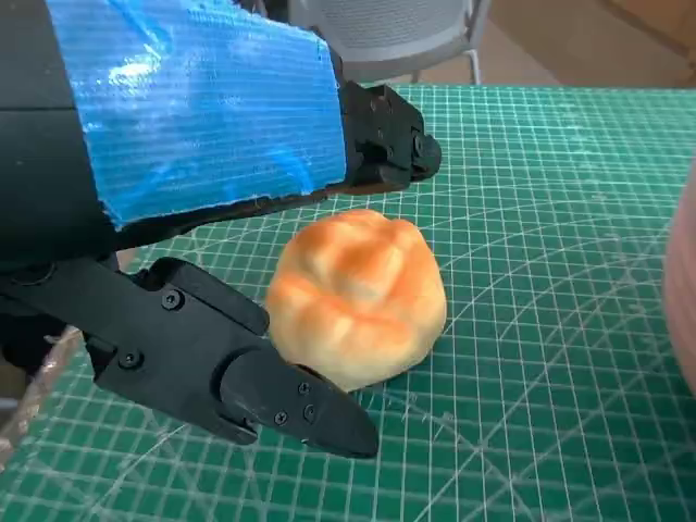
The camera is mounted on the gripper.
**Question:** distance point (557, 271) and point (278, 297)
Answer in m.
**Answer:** 0.142m

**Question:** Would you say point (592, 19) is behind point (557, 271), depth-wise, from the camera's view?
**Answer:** yep

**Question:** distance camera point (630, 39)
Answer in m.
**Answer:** 1.658m

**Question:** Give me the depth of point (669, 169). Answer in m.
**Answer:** 0.259m

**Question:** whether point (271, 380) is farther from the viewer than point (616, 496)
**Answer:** nope

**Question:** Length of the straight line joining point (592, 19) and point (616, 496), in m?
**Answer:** 2.216m

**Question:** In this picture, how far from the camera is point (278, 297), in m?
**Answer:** 0.163m

